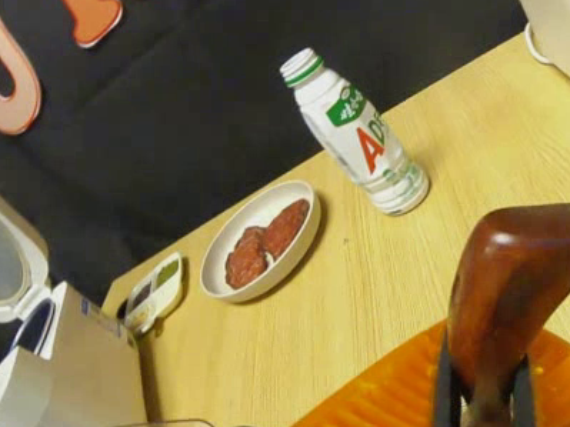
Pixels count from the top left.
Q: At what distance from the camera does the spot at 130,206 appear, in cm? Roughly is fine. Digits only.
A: 98
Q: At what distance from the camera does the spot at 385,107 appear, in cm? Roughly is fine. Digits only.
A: 72
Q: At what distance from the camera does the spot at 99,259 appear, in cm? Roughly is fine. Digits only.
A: 126
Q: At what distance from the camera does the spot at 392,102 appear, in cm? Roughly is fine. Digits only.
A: 71
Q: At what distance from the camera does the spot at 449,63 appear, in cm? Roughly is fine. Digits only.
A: 65
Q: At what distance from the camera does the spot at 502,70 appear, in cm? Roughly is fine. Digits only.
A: 51
